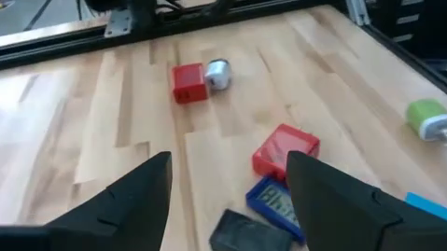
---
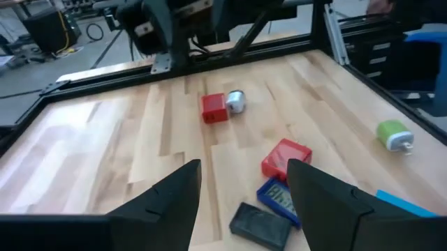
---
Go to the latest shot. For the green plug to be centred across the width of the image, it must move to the left.
